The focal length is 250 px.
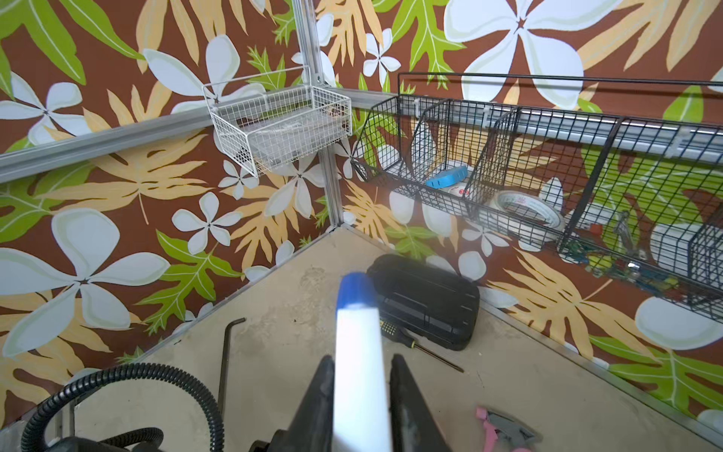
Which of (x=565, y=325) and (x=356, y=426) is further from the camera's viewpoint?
(x=565, y=325)

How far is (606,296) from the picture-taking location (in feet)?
1.399

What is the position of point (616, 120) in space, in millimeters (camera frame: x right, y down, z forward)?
(305, -116, 300)

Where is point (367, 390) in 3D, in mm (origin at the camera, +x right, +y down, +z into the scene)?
(2, 44, 72)

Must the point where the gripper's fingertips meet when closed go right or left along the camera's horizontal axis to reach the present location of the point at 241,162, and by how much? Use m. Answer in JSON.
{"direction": "left", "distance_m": 0.247}

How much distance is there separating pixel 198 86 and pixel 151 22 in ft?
0.337

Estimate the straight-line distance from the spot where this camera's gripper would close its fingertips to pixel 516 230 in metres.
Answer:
0.297

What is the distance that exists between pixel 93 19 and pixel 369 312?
60.0cm

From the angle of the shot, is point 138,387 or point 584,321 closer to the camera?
point 584,321

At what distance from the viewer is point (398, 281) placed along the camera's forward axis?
0.570 m

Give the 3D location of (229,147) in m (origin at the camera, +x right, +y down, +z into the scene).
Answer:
(-0.273, -0.151, 0.529)

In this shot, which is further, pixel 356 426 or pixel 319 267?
pixel 319 267

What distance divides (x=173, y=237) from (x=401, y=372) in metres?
0.650

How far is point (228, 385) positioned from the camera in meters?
0.498

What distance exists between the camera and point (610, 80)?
0.282 meters

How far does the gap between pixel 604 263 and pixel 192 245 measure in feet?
2.443

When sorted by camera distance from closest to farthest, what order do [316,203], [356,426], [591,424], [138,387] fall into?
[356,426], [591,424], [138,387], [316,203]

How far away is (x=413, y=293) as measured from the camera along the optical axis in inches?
21.24

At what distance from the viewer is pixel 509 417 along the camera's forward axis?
1.367 feet

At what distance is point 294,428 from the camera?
0.063 meters

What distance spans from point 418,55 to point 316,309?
0.545 metres

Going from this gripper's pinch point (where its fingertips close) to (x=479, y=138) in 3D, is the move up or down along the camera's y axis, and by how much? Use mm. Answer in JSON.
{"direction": "up", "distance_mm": 186}

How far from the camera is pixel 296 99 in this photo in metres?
0.645

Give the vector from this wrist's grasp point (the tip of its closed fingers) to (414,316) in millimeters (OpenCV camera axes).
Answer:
(108, 119, 414)

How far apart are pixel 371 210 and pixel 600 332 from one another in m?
0.559

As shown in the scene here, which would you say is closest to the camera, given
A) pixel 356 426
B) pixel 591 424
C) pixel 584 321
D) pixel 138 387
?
pixel 356 426

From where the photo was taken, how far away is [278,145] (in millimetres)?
491
